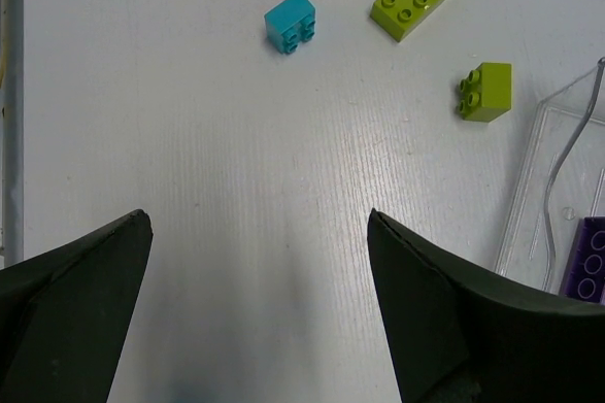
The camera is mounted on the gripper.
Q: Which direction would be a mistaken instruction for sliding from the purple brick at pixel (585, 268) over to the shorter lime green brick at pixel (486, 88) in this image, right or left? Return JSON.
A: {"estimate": "right"}
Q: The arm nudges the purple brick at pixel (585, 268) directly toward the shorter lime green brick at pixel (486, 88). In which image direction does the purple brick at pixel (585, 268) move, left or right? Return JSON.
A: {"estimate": "left"}
